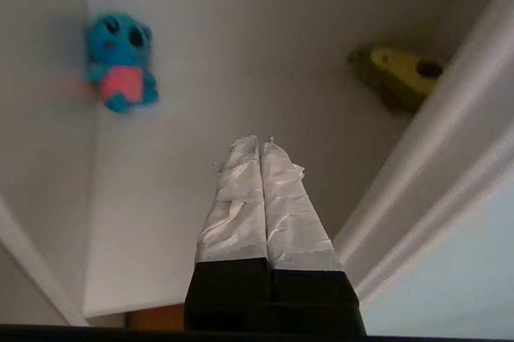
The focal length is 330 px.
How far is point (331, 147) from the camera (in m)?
0.675
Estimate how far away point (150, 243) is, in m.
0.477
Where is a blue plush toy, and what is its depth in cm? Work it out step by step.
Location: (121, 61)
Edges: (114, 12), (125, 113)
Span in the image = √((125 − 114)² + (113 − 12)²) = 102 px
Real span ≈ 21.1 cm
Depth = focal length × real span / span in the image = 330 × 21.1 / 102 = 68.3 cm
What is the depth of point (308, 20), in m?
0.774
